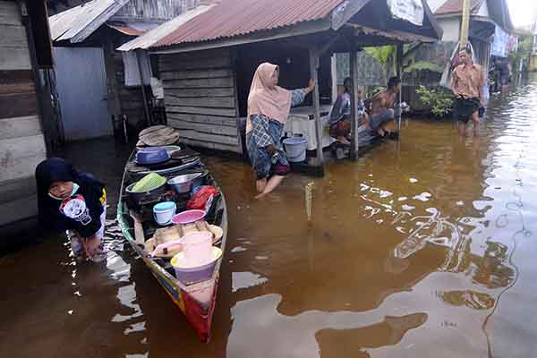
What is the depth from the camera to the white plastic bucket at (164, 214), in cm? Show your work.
Edge pixels: (164, 201), (164, 225)
Actual size parallel to the image plane ≈ 27.1 cm
Apparent size = 225 - 201 = 24 px
Focal length ≈ 380 px
Depth = focal length * actual size / apparent size = 380 * 27.1 / 24 = 429.1 cm
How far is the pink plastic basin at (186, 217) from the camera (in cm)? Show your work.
Edge pixels: (171, 220), (205, 213)
Actual size parallel to the image plane ≈ 37.9 cm
Apparent size = sqrt((205 - 171)^2 + (220 - 213)^2) = 35 px
Depth = focal length * actual size / apparent size = 380 * 37.9 / 35 = 411.5 cm
